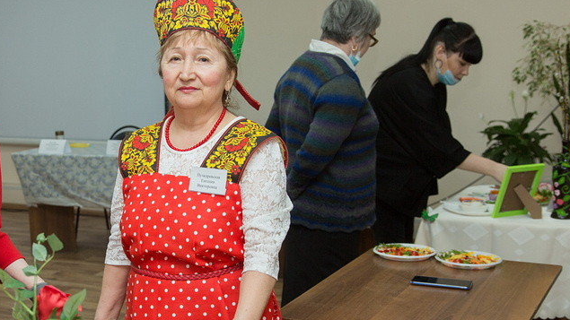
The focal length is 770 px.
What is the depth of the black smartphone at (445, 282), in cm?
228.3
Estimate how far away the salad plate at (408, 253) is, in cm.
267.4
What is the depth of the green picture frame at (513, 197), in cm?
318.6
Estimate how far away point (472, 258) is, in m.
2.533
